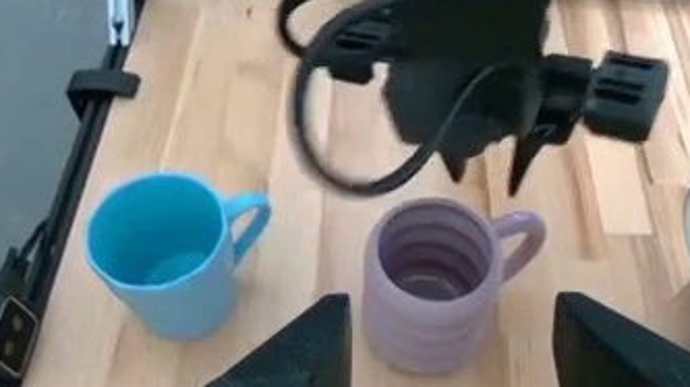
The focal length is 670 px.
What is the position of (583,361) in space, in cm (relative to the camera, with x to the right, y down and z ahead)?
(3.3, 2.3, 9.0)

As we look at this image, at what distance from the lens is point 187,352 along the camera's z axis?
482 mm

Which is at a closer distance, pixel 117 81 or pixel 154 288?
pixel 154 288

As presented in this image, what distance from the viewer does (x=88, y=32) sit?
1.938 m

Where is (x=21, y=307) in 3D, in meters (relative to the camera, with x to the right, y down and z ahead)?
(-0.217, 0.077, 0.468)

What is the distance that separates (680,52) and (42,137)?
4.972 feet

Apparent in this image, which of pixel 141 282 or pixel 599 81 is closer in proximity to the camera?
pixel 599 81

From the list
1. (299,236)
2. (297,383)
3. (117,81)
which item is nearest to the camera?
(297,383)

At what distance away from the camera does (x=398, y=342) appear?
43.4 centimetres

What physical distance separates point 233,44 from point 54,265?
27.1 centimetres

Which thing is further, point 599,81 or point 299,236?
point 299,236

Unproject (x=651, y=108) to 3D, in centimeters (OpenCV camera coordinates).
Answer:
(14.7, -4.1, 31.1)

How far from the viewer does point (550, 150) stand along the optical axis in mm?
587

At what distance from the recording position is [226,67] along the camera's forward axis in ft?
2.130

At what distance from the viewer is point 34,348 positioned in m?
0.483

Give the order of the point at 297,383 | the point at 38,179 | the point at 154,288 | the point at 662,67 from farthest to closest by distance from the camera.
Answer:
the point at 38,179, the point at 154,288, the point at 662,67, the point at 297,383

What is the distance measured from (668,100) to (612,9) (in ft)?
0.445

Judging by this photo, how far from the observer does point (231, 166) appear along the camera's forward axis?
579 mm

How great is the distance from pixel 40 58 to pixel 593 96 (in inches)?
72.68

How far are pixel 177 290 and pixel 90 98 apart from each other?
28.7 cm

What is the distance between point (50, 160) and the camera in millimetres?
1672

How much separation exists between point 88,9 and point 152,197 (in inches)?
68.29

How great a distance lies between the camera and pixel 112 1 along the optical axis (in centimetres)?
66.5
